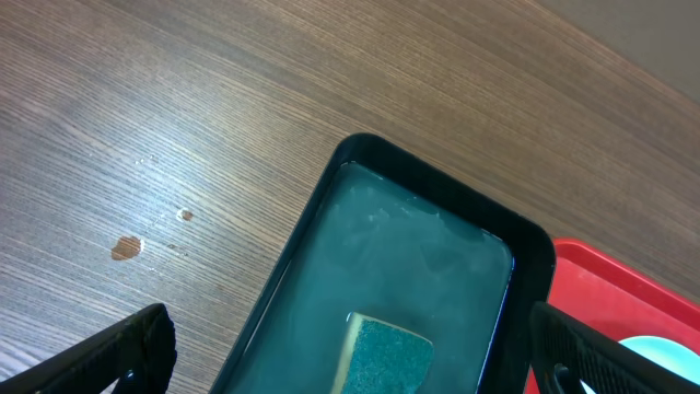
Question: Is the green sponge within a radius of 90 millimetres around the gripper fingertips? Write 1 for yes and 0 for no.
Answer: 0

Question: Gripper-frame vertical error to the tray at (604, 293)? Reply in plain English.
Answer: Shift 143 millimetres down.

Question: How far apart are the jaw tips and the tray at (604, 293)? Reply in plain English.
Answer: 319 millimetres in a straight line.

